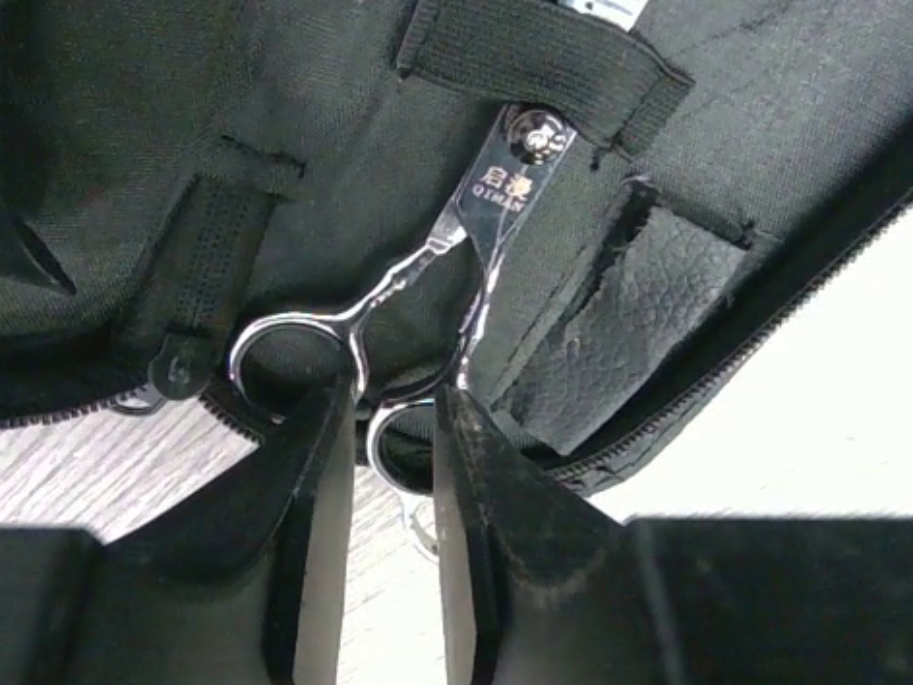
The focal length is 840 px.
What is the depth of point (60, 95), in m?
0.110
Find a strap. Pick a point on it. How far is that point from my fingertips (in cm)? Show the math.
Where the fingertips would meet: at (386, 395), depth ≈ 14.9 cm
Strap: at (498, 43), depth ≈ 11.7 cm
Forward = object depth - fingertip depth = 11.7 - 14.9 = -3.2 cm
Right of the fingertips ≈ 1.6 cm
Down from the fingertips ≈ -5.3 cm
Distance = √(forward² + right² + down²) = √((-3.2)² + 1.6² + (-5.3)²) = 6.4 cm
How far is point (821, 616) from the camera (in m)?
0.032
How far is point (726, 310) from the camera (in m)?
0.149
